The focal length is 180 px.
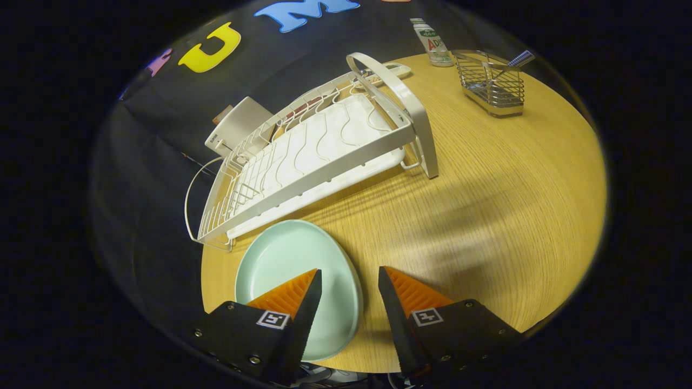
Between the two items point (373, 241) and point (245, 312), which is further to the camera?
point (373, 241)

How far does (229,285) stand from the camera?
242 millimetres

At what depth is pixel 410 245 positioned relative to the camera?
0.14 metres

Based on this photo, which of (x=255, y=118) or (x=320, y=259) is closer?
(x=320, y=259)

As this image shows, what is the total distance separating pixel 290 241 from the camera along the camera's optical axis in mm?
201

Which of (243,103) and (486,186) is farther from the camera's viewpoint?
(243,103)

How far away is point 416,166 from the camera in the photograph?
175mm

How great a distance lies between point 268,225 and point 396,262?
0.649ft

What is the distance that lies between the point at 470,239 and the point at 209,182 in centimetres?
110.8

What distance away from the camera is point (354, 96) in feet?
1.01

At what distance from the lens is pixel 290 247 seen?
0.648ft

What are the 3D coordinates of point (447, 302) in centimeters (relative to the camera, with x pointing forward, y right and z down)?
(7.7, 5.7, 6.8)

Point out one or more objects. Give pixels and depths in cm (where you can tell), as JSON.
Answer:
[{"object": "round wooden table", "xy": [486, 216], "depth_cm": 11.8}, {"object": "wire basket", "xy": [492, 84]}, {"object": "white wire dish rack", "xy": [313, 156]}]

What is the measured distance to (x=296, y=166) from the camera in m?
0.27

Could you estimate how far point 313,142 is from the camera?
28.4 cm

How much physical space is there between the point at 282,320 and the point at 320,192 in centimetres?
15.0

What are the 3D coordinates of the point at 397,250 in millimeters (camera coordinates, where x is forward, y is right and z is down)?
(144, 40, 49)

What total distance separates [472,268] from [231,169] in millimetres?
481
